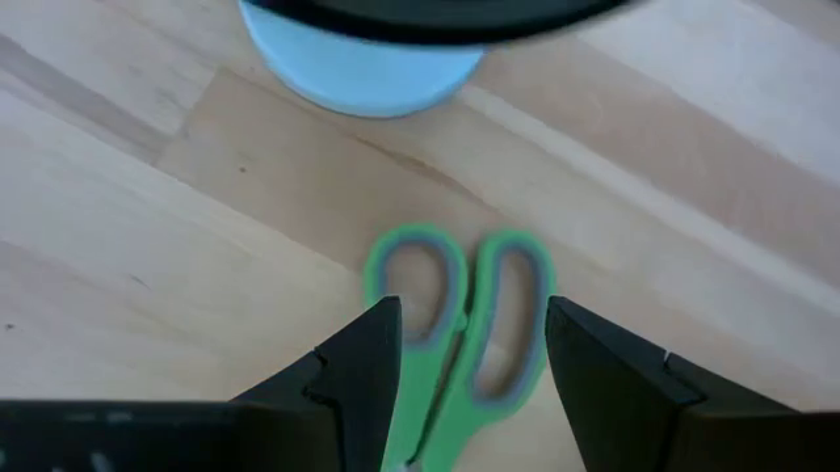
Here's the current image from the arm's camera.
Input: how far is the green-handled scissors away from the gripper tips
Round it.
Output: Something like 7 centimetres.
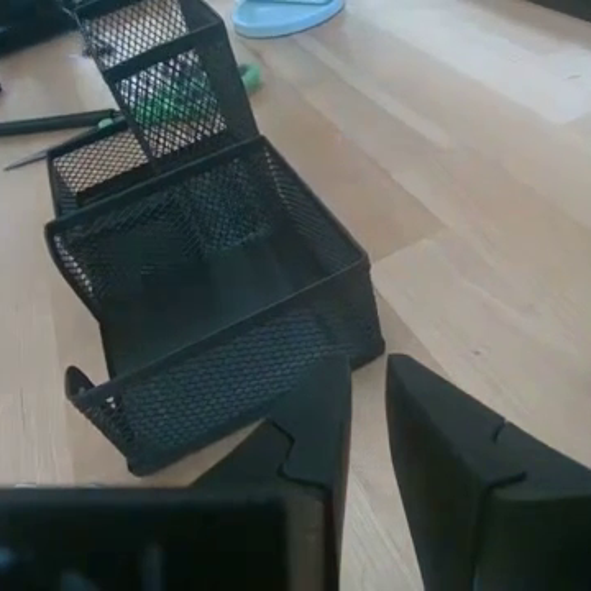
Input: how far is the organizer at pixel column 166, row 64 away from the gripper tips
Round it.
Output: Something like 20 centimetres.
